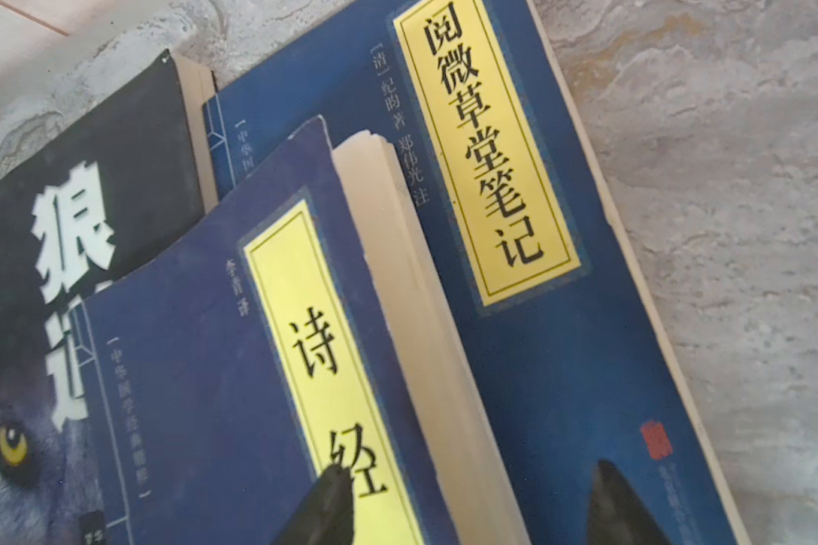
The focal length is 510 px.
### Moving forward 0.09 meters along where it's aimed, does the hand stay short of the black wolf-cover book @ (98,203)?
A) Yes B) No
A

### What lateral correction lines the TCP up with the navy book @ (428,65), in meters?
Left by 0.016 meters.

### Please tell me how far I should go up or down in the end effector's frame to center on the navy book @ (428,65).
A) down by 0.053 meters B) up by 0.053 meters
B

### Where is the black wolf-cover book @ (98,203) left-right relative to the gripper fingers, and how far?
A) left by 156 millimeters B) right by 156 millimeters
A

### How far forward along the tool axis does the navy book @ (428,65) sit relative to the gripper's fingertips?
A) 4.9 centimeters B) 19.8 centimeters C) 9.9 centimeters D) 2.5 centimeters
C

